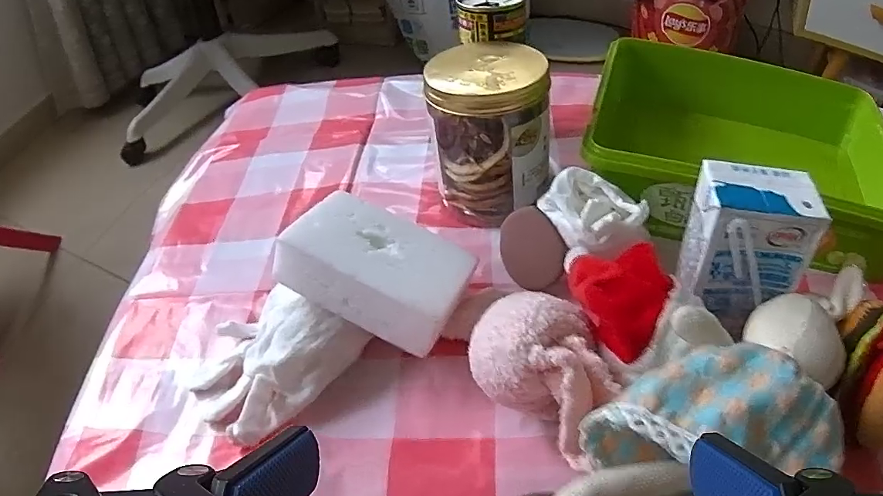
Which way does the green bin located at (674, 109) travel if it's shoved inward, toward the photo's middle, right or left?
left
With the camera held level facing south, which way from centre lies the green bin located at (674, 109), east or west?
west
